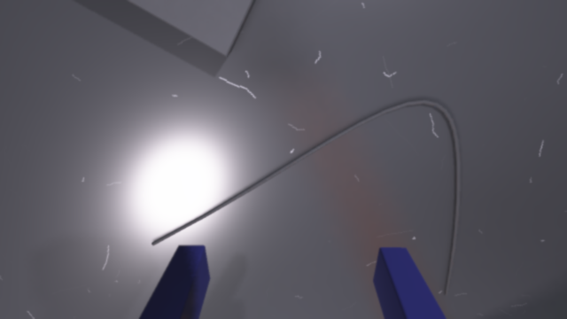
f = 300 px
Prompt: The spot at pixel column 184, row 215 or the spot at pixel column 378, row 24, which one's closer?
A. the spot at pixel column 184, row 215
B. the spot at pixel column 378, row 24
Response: B

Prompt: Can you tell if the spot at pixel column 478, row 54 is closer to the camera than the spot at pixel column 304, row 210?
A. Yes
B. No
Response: A

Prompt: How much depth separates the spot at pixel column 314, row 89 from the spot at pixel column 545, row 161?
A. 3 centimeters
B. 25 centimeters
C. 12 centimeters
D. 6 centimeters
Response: A

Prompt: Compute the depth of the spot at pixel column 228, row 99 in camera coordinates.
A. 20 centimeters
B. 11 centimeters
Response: A

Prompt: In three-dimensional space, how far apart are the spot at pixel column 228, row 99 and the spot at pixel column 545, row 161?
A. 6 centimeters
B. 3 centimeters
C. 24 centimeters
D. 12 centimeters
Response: C

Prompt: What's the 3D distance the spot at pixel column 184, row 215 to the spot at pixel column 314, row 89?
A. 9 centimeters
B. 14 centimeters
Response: B

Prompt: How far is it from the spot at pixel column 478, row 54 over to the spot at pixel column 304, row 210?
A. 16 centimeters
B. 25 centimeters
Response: A

